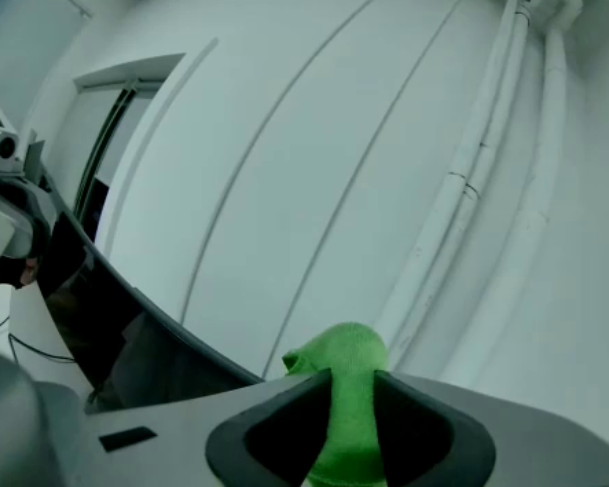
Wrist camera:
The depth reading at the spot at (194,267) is 0.600 metres.
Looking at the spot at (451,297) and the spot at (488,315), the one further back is the spot at (451,297).
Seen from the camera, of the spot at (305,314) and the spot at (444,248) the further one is the spot at (305,314).
